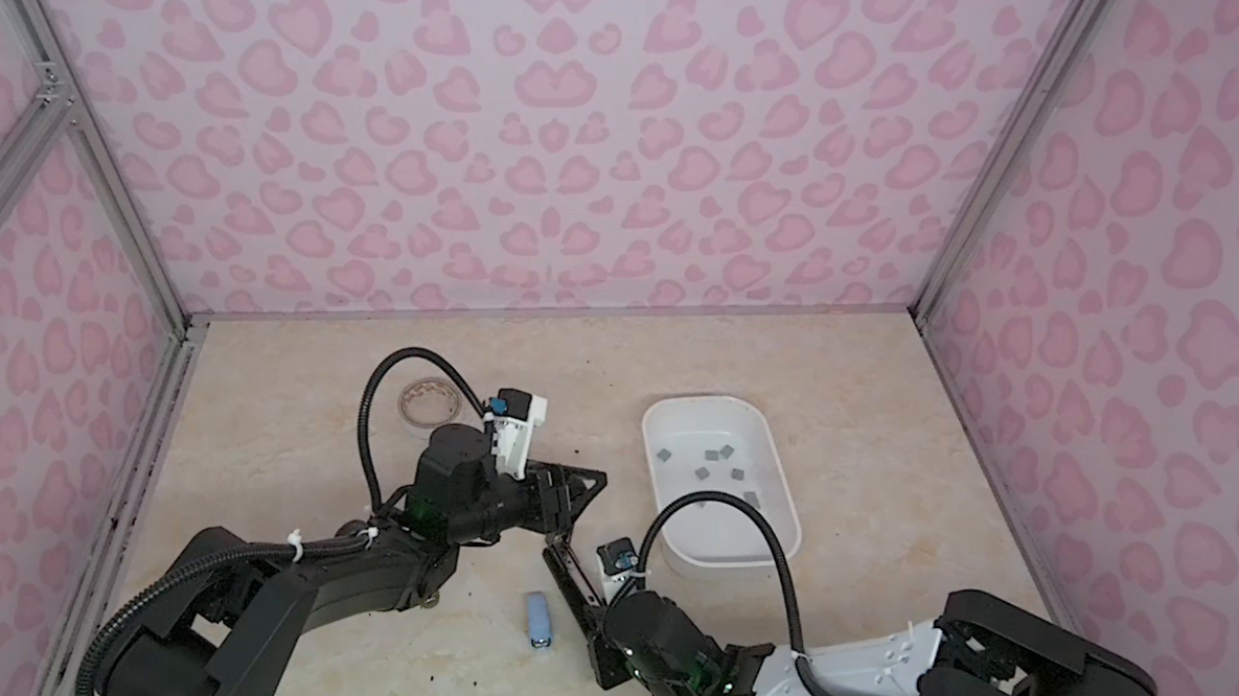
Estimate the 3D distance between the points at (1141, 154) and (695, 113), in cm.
48.4
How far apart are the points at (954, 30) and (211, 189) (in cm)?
96.9
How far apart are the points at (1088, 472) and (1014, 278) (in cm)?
27.9
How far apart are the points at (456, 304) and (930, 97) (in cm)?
71.4
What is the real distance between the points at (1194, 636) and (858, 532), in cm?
32.8
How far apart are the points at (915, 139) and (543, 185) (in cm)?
49.6
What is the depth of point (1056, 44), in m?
0.921
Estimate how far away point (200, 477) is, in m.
1.057
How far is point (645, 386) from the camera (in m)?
1.149
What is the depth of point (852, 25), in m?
0.925
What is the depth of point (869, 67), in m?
0.965
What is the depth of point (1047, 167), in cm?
99.7
